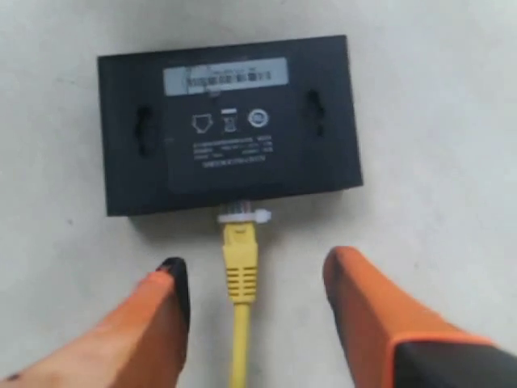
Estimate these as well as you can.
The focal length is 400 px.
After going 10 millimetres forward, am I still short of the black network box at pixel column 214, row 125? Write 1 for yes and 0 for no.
1
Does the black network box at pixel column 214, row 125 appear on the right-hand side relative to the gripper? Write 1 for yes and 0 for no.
0
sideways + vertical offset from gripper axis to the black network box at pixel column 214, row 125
left 15 millimetres; up 44 millimetres
